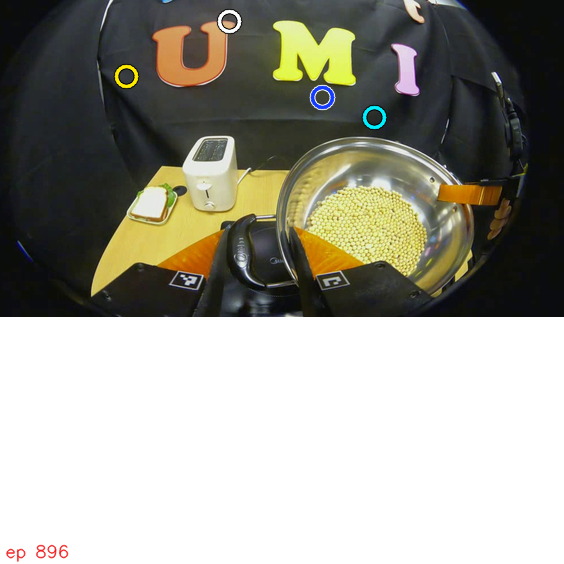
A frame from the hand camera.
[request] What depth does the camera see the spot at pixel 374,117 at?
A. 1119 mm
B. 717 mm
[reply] B. 717 mm
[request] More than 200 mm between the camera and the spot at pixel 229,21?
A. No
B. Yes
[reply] B. Yes
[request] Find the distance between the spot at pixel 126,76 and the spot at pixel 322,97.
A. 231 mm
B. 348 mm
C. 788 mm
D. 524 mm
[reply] C. 788 mm
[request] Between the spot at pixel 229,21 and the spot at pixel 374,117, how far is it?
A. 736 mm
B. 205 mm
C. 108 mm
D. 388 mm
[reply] A. 736 mm
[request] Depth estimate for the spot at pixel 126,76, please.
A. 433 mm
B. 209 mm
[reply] A. 433 mm
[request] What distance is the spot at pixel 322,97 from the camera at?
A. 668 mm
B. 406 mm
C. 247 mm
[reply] A. 668 mm
